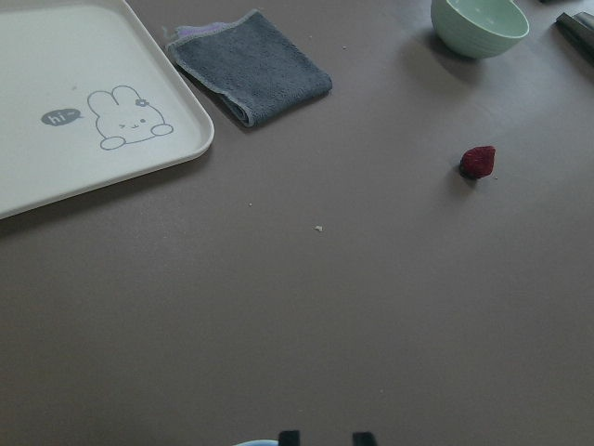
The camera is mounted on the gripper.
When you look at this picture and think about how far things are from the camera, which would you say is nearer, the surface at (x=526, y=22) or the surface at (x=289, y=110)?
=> That's the surface at (x=289, y=110).
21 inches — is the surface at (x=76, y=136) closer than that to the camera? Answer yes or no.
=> Yes.
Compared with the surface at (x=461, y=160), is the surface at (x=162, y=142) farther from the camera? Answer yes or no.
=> No.
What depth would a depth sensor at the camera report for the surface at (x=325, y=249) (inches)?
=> About 13.5 inches.
